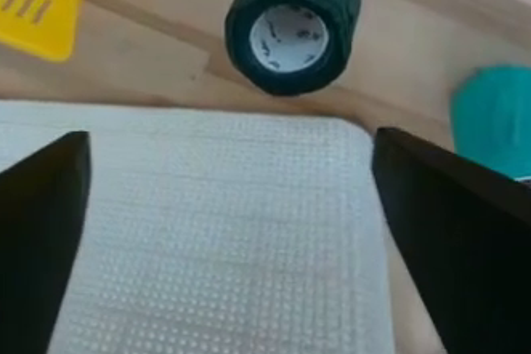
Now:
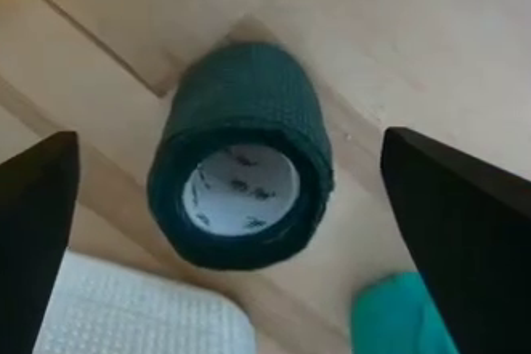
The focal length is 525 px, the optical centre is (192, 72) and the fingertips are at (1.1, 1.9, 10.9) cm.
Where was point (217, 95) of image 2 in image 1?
out of view
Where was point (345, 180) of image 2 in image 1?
[406, 6]
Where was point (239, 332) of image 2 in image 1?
[355, 142]
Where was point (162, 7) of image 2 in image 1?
out of view
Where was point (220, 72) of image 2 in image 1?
out of view
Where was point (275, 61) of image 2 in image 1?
out of view
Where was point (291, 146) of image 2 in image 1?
[305, 1]
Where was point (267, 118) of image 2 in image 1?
out of view
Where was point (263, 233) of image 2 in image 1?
[315, 64]
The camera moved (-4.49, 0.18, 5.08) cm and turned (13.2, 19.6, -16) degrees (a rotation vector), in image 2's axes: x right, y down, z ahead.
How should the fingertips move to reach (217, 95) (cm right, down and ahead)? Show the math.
Same point in image 1: out of view, so can't triangulate
Depth by eye ≈ 13.4 cm
Right of the camera = (x − centre x) × depth ÷ focal length = (217 − 192) × 13.4 ÷ 525 = 0.6 cm
Down from the camera = (y − centre y) × depth ÷ focal length = (95 − 72) × 13.4 ÷ 525 = 0.6 cm
From the fingertips = (right, down, depth) − fingertips = (0.6, 0.6, 13.4) − (1.1, 1.9, 10.9) = (-0.5, -1.3, 2.5) cm
Is that point where the fingertips would close? no
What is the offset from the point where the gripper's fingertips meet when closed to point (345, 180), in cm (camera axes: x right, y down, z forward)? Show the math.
Same point in image 1: (406, 6)
Lens distortion: small
With the camera's turn undone = (406, 6) rotated by (-13.2, -19.6, 16) degrees = (211, 161)
Shift in x = 211 − 345 = -134 px
Pixels from centre = 211 − 192 = 19 px
Depth = (focal length × move right − pixels from centre × move ahead) ÷ shift = (525 × (-4.49) − 19 × 5.08) ÷ (-134) = (-2357.25 − 96.52) ÷ (-134) = -2453.77 ÷ (-134) = 18.3 cm
Right of the camera = (x − centre x) × depth ÷ focal length = (345 − 192) × 18.3 ÷ 525 = 5.3 cm
Down from the camera = (y − centre y) × depth ÷ focal length = (180 − 72) × 18.3 ÷ 525 = 3.8 cm
From the fingertips = (right, down, depth) − fingertips = (5.3, 3.8, 18.3) − (1.1, 1.9, 10.9) = (4.2, 1.9, 7.4) cm
Is that point where the fingertips would close? no
